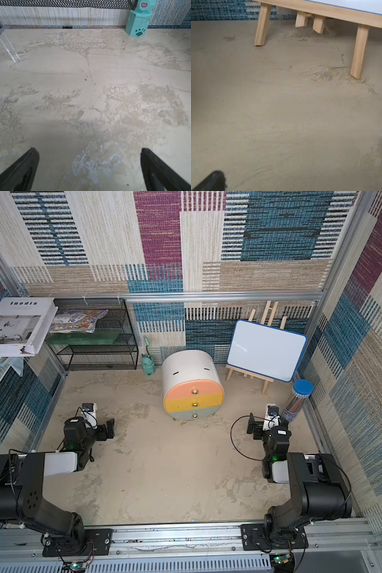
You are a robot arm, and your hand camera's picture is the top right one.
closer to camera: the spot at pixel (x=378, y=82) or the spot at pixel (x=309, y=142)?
the spot at pixel (x=309, y=142)
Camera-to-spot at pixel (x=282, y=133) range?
25cm
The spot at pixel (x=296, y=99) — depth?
28cm
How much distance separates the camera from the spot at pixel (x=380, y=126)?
23cm
